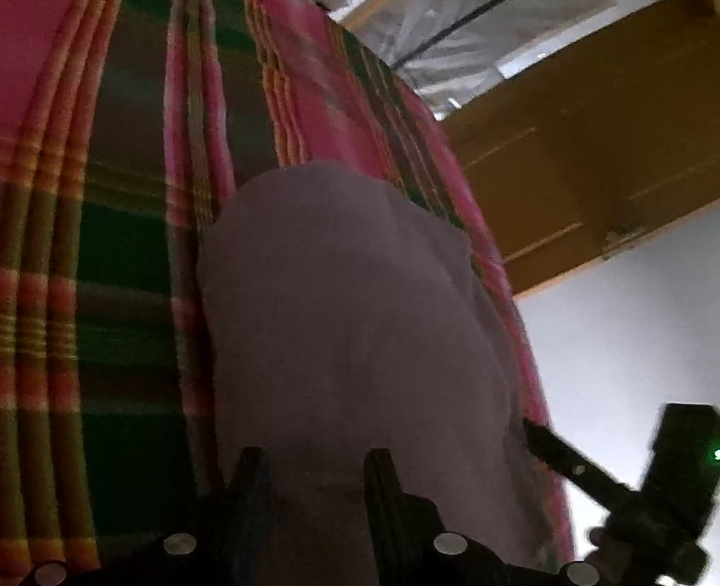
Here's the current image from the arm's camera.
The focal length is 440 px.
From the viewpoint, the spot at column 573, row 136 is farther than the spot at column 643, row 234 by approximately 11.3 inches.
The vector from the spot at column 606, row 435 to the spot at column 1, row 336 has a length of 63.6 inches.
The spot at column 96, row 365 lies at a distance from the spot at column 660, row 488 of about 13.6 inches.
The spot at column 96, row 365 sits 4.5 inches from the camera.
